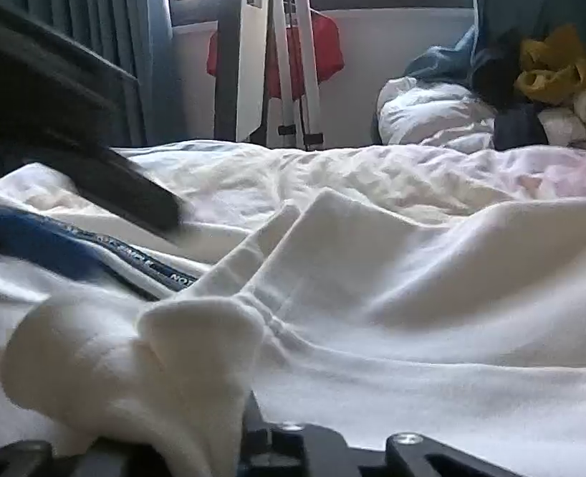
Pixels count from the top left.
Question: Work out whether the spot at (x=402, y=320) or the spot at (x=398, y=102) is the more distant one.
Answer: The spot at (x=398, y=102), it's more distant.

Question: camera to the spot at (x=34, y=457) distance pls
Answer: I'd estimate 7 centimetres.

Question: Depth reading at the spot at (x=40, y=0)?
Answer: About 161 centimetres.

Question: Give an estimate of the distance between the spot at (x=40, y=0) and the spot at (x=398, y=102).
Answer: Estimated: 129 centimetres.

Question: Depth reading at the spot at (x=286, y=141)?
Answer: About 150 centimetres from the camera.

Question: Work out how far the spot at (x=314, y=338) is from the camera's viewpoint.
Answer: The depth is 24 centimetres.

